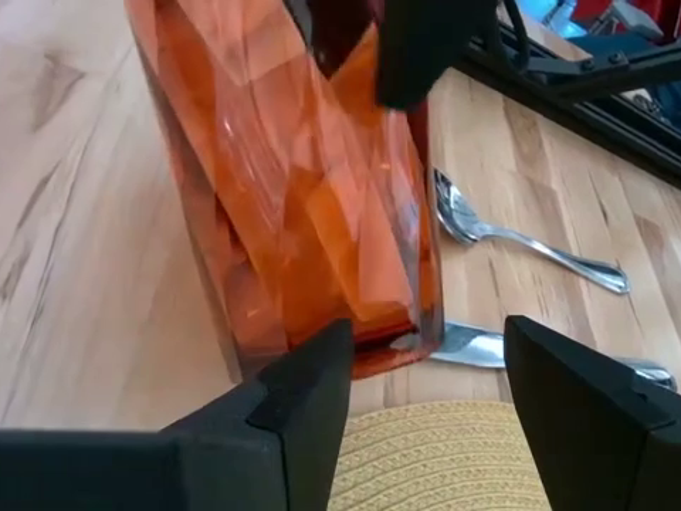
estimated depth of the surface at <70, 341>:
14.5 centimeters
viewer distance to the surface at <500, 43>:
33.1 centimeters
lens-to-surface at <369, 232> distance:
11.4 centimeters
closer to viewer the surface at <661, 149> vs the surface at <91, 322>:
The surface at <91, 322>
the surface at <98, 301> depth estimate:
15.4 centimeters
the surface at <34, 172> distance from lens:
16.8 centimeters
